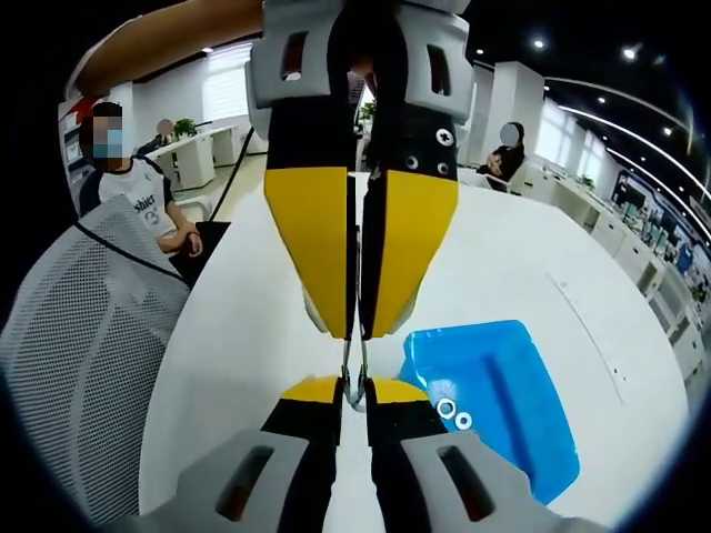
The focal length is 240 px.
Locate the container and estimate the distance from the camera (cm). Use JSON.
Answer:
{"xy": [512, 411], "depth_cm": 15.4}

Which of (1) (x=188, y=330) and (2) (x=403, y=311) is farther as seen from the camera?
(1) (x=188, y=330)

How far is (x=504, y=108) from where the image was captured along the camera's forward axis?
2654mm

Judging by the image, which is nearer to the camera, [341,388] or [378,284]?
[378,284]

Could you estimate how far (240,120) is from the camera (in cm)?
328.6

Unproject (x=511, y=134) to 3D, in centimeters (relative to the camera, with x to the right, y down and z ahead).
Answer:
(137.9, -123.4, 151.7)

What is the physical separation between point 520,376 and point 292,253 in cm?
21.8

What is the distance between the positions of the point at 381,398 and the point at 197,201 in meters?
1.04

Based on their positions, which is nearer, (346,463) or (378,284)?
(378,284)

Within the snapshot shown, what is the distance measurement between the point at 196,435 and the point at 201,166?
11.500 feet

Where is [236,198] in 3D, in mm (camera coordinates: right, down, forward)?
(-1370, -825, 2293)

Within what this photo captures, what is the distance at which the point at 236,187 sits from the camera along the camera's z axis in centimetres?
256.8

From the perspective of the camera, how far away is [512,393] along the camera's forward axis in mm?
164

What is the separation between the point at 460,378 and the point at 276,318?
19.1 cm

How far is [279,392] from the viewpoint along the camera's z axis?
169 millimetres

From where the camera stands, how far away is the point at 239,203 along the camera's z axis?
2.19 meters

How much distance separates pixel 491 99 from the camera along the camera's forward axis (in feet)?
9.32

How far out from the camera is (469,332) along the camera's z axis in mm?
173
